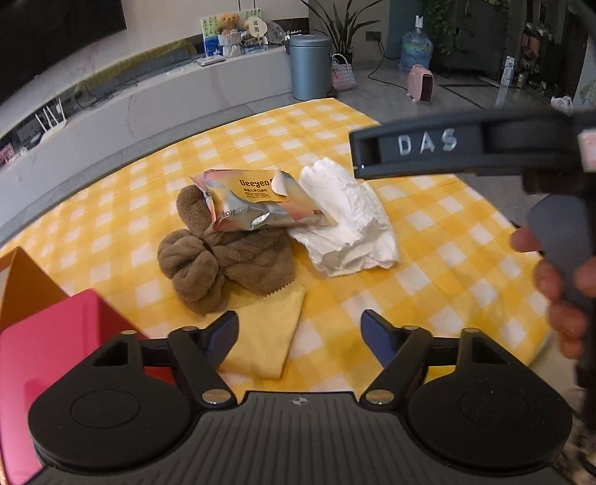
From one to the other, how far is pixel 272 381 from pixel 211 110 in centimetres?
156.3

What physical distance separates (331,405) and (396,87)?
80.96 inches

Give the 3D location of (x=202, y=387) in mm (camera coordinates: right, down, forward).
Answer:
(-26, 36, 64)

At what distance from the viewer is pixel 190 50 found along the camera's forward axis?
49.52 inches

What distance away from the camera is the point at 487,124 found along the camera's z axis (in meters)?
0.06

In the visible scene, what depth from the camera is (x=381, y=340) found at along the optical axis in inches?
4.45

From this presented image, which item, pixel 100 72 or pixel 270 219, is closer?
pixel 270 219

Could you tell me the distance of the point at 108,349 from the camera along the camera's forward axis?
7.3 cm

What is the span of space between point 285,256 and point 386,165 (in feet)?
0.60

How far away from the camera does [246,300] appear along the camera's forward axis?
0.812ft

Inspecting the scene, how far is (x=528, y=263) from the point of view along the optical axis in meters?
0.25

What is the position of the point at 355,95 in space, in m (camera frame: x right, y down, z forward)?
(0.342, -0.933, 1.493)

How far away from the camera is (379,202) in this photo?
0.30 m

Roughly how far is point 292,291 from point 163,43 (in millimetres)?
1698

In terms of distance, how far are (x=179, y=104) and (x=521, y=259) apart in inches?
62.46

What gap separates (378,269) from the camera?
10.27 inches

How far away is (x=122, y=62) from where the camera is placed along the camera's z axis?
108.5 cm

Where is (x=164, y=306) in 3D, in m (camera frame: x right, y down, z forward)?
(-0.130, 0.056, 0.244)

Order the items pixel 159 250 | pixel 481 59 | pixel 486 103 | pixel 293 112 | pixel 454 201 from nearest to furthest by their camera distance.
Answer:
pixel 159 250 < pixel 454 201 < pixel 293 112 < pixel 486 103 < pixel 481 59

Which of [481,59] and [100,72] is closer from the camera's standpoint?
[100,72]

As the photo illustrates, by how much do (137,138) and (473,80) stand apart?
2.91m

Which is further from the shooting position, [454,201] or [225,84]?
[225,84]

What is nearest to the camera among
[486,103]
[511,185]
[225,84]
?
[511,185]
